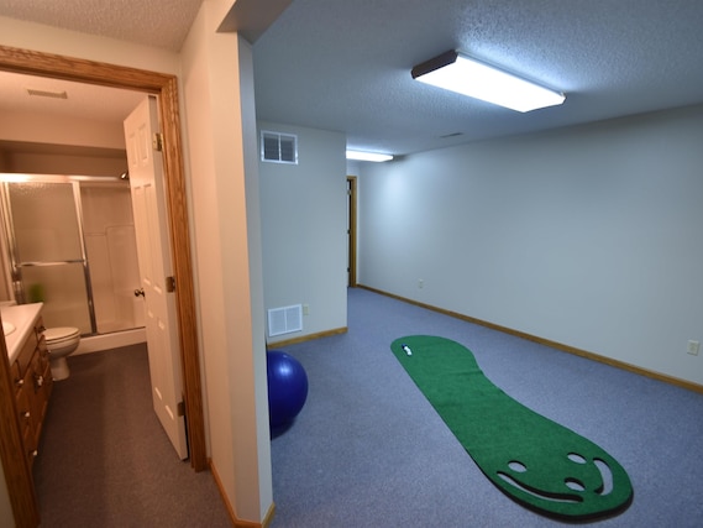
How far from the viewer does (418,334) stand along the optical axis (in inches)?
161

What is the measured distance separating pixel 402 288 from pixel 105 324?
4256 mm

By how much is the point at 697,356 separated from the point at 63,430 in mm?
5023

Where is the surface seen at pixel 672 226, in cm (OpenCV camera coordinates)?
(281, -33, 285)

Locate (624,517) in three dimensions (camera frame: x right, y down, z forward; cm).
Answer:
(140, 130, 167)

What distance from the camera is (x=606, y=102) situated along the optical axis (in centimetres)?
256

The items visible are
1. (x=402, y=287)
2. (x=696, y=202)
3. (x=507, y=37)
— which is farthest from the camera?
(x=402, y=287)

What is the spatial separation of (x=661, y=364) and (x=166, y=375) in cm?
412

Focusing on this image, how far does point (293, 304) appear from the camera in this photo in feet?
12.4

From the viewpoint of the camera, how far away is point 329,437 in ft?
7.38

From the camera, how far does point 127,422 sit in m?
2.37

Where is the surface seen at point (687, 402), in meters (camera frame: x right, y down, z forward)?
(2.73, 1.12, 2.64)

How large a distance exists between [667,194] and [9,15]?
4.46 m

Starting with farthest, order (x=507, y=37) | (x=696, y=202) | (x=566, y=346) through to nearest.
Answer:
1. (x=566, y=346)
2. (x=696, y=202)
3. (x=507, y=37)

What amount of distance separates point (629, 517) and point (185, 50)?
3.22 metres

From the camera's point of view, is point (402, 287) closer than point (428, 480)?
No

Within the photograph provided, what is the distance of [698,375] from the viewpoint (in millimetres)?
2790

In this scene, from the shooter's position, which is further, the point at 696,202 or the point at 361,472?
the point at 696,202

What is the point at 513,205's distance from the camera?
3.94 metres

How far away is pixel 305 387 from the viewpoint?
2.33 meters

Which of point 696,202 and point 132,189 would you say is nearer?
point 132,189

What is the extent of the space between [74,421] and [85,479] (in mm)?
712

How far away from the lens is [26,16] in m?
1.33
